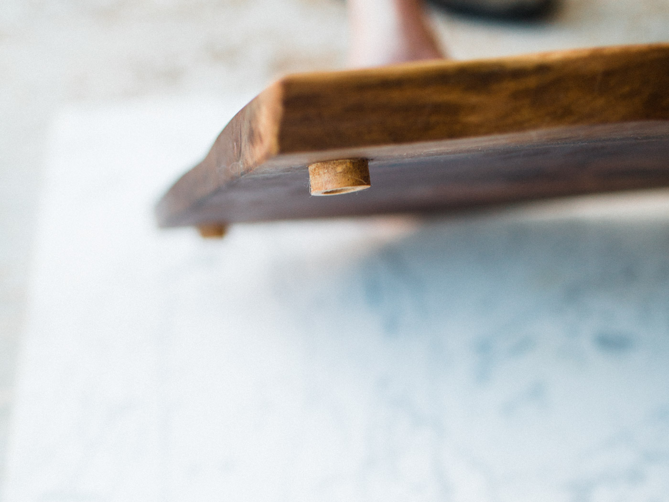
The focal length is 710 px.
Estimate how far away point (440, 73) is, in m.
0.201
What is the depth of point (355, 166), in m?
0.223
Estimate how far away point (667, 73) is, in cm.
20.5
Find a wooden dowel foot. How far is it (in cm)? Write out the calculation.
Position in the image: (339, 177)
Endpoints: (309, 180), (369, 172)
Span in pixels = sqrt((369 - 309)^2 + (180 - 172)^2) = 61 px
Actual span: about 1.9 cm
Depth = focal length * actual span / span in pixels = 710 * 1.9 / 61 = 22.1 cm
